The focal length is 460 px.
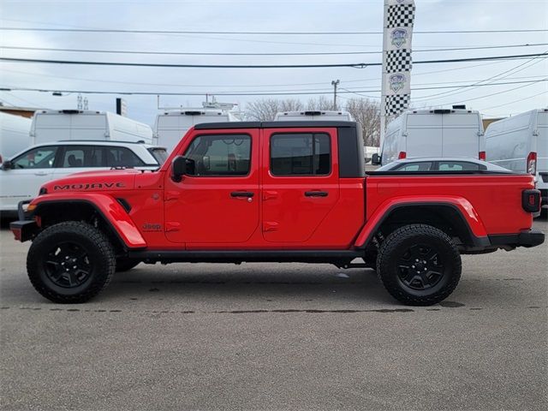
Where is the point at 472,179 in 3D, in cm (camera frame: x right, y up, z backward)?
(209, 28, -485)

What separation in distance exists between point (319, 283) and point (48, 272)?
317 centimetres

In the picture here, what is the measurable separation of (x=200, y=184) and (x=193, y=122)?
7.75 meters

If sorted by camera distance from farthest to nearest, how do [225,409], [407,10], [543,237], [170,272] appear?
[407,10]
[170,272]
[543,237]
[225,409]

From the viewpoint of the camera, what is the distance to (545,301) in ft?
16.5

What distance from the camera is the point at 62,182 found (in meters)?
5.15

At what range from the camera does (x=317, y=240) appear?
4938 millimetres

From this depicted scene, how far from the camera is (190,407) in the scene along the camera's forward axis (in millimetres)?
2924

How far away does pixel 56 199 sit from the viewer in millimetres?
4996

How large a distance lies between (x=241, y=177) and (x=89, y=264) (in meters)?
1.88

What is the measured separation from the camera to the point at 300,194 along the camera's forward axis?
4887 millimetres

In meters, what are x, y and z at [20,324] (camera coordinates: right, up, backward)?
(-2.44, -1.14, -4.42)

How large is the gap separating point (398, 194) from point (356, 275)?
1815 millimetres

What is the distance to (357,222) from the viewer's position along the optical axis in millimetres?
4895

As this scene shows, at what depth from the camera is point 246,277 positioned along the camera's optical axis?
6195 mm

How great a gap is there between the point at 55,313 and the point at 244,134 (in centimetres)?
271

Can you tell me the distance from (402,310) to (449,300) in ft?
2.37

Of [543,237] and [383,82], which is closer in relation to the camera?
[543,237]

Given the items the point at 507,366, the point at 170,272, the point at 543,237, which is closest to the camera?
the point at 507,366

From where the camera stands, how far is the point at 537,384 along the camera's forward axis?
3.17 meters

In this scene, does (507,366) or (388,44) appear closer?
(507,366)

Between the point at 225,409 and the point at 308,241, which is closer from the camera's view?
the point at 225,409

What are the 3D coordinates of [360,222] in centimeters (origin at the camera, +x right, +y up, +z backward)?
(92, -18, -489)
